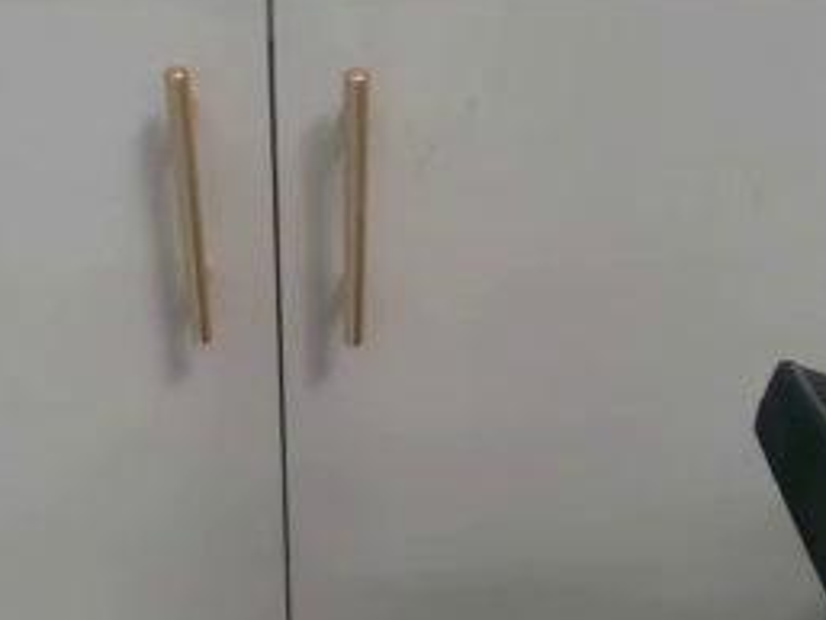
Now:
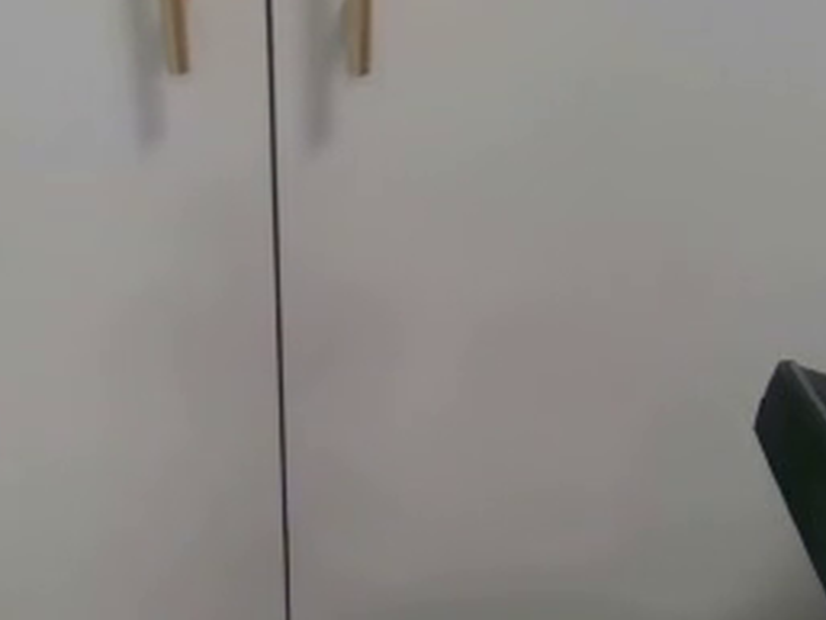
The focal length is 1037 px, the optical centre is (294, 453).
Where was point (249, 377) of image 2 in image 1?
[259, 552]
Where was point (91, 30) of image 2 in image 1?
[127, 298]
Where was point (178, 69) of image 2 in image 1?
[201, 337]
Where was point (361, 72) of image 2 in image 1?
[356, 342]
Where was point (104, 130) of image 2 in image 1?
[137, 370]
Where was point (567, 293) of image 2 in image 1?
[536, 490]
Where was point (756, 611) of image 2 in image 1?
out of view
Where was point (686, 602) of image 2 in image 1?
out of view
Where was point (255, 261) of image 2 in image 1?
[265, 466]
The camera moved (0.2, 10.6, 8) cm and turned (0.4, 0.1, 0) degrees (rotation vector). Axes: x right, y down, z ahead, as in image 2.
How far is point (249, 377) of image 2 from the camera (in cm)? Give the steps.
Same point in image 1: (259, 552)
Lens distortion: small
With the camera's turn undone = (259, 552) rotated by (-0.4, -0.1, 0) degrees = (257, 559)
Disparity in y = 559 - 377 = 182 px
Pixels from centre = 559 - 453 = 106 px
Depth = (focal length * move down - pixels from centre * move ahead) / disparity = (1037 * 10.6 - 106 * 8) / 182 = (10992.2 - 848) / 182 = 10144.2 / 182 = 55.7 cm
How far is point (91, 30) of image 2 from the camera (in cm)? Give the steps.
Same point in image 1: (127, 298)
Lens distortion: small
With the camera's turn undone = (127, 298) rotated by (-0.4, -0.1, 0) degrees = (125, 305)
Disparity in y = 305 - 30 = 275 px
Pixels from centre = 305 - 453 = -148 px
Depth = (focal length * move down - pixels from centre * move ahead) / disparity = (1037 * 10.6 - (-148) * 8) / 275 = (10992.2 - (-1184)) / 275 = 12176.2 / 275 = 44.3 cm
